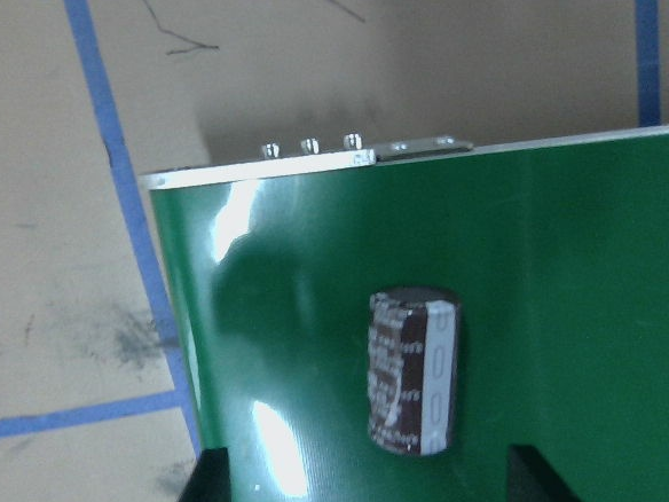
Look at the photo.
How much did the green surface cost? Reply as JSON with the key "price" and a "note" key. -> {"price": null, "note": "The photo doesn't show what the green surface cost, so I can't tell."}
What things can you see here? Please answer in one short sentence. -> I can see a dark cylindrical object with pale markings on a green belt-like surface with a metal edge, a floor with blue lines, and dark gripper tips at the bottom.
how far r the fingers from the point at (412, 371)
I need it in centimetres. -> Measured at the fingertips, my distance to the point at (412, 371) is 3.9 cm.
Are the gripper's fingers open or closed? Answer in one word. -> Open
